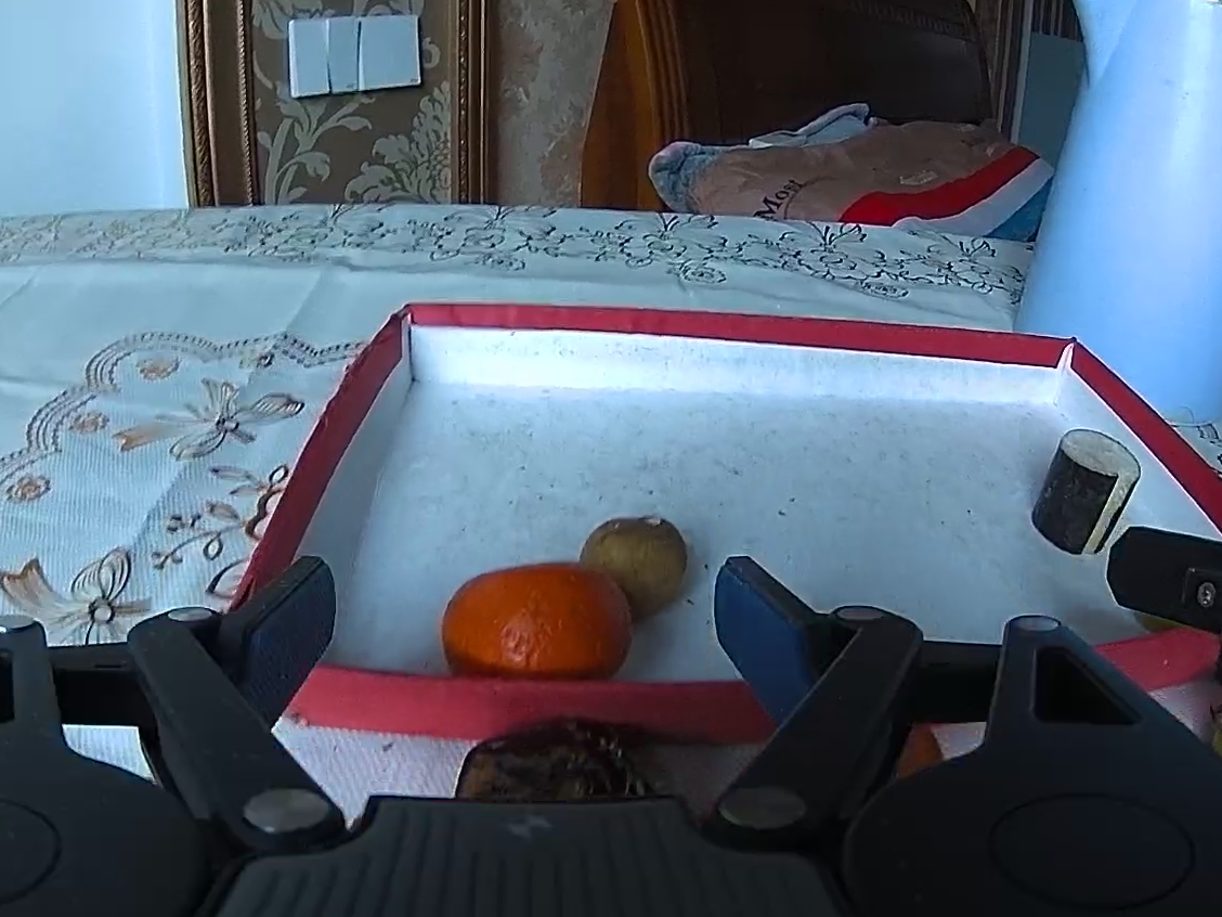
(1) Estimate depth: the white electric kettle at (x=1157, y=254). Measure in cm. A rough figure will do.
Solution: 32 cm
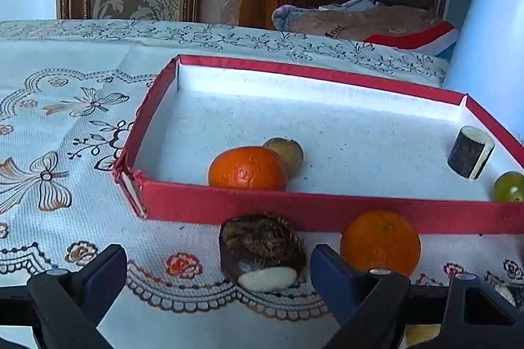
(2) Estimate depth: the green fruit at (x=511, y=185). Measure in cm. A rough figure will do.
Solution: 23 cm
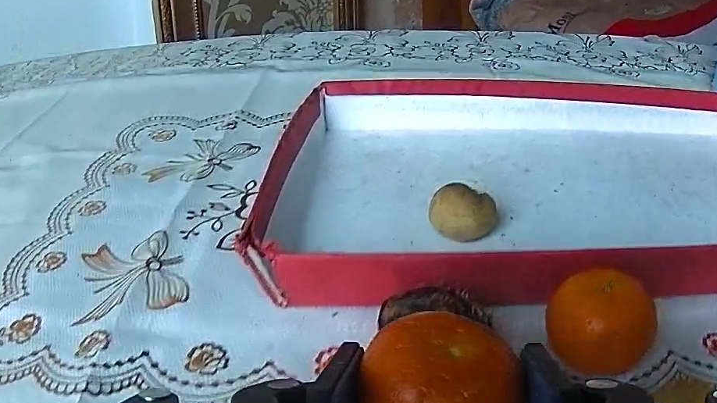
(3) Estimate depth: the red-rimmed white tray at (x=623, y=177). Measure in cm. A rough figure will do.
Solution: 34 cm
